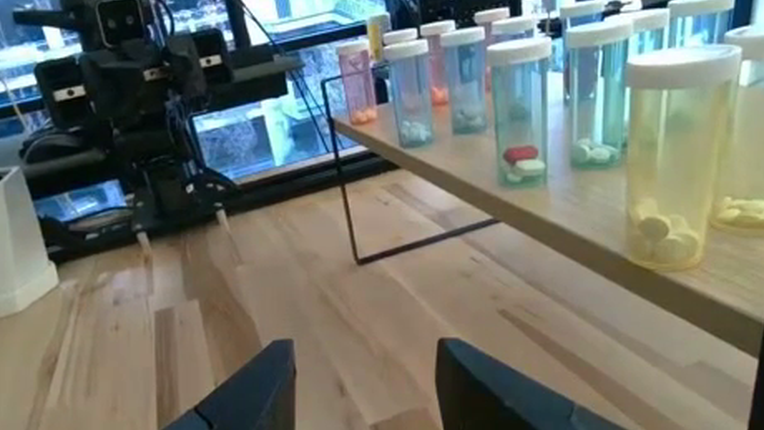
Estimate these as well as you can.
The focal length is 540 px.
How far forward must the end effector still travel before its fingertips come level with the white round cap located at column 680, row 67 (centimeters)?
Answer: 5.4 cm
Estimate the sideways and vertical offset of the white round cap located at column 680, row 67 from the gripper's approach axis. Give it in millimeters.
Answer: right 83 mm; up 56 mm
